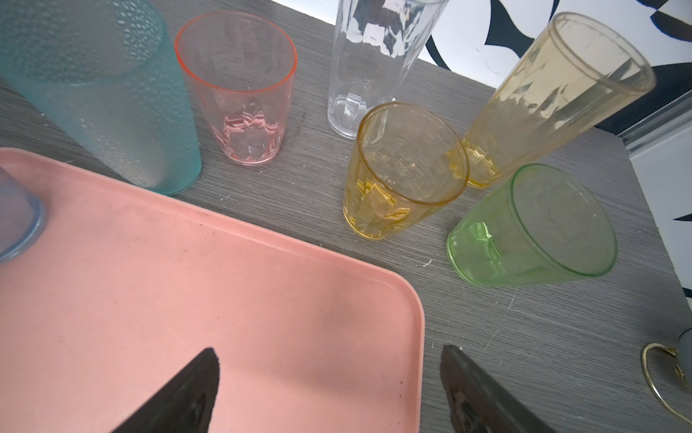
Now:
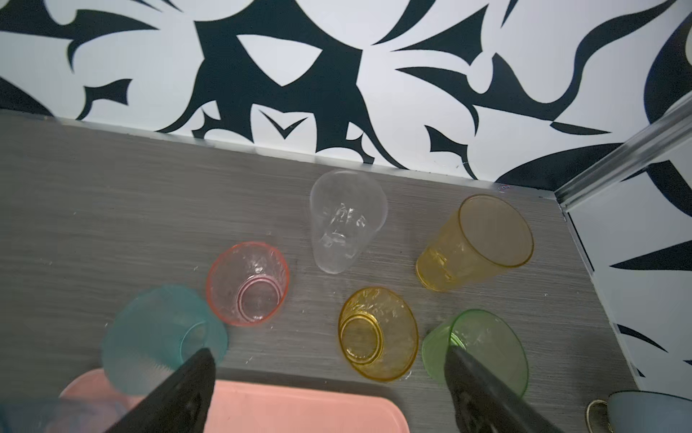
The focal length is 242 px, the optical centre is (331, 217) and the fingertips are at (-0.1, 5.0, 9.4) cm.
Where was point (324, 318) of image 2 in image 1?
[329, 179]
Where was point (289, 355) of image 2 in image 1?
[278, 205]
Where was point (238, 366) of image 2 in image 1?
[208, 201]
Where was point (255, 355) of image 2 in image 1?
[234, 195]
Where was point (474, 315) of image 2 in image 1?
[539, 168]
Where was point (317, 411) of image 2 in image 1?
[305, 270]
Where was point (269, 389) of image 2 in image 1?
[246, 229]
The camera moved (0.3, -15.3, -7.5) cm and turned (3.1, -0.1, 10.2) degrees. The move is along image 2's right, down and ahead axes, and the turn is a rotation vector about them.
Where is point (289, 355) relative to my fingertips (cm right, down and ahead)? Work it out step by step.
Match in image 1: (278, 205)
Lens distortion: small, but non-square pixels can throw off triangulation
Estimated depth ≈ 30.8 cm
Right of the camera ≈ -5.3 cm
Down from the camera ≈ 16.4 cm
From the fingertips = (right, down, depth) - fingertips = (-5.3, 16.4, 30.8) - (-0.1, 5.0, 9.4) = (-5.2, 11.4, 21.4) cm
Is that point where the fingertips would close? no
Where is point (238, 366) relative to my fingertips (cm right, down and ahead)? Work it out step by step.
Match in image 1: (208, 201)
Lens distortion: small, but non-square pixels can throw off triangulation
Estimated depth ≈ 29.6 cm
Right of the camera ≈ -11.3 cm
Down from the camera ≈ 17.0 cm
From the fingertips = (right, down, depth) - fingertips = (-11.3, 17.0, 29.6) - (-0.1, 5.0, 9.4) = (-11.2, 12.0, 20.2) cm
Is that point where the fingertips would close? no
